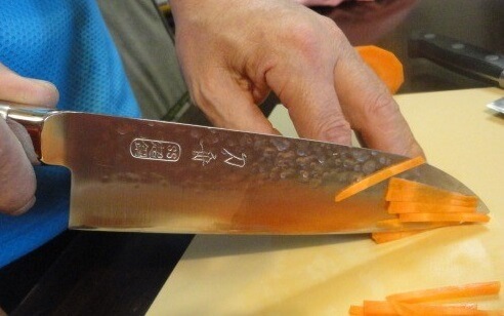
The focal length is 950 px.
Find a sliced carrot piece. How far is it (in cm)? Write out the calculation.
Pixel: (448, 292)
Edges: (386, 299), (500, 287)
Size in the image = sqrt((500 - 386)^2 + (299 - 287)^2) = 115 px
Physical size ≈ 4.6 cm
Depth = focal length * physical size / size in the image = 950 * 4.6 / 115 = 38.0 cm
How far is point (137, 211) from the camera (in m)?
0.394
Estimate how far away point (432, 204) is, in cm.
41.0
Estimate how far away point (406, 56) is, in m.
0.559
